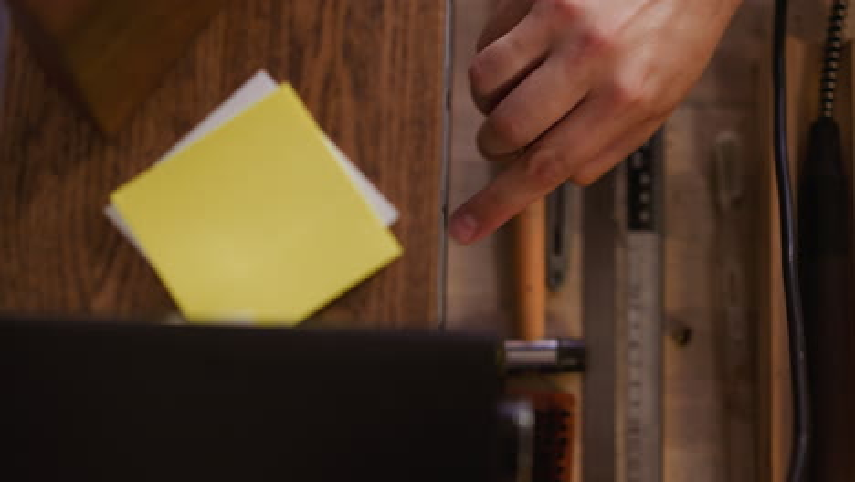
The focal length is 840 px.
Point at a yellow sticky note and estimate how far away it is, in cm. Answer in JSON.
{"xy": [254, 221], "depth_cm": 31.2}
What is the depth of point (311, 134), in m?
0.316
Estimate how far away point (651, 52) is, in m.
0.291
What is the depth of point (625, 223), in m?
0.426
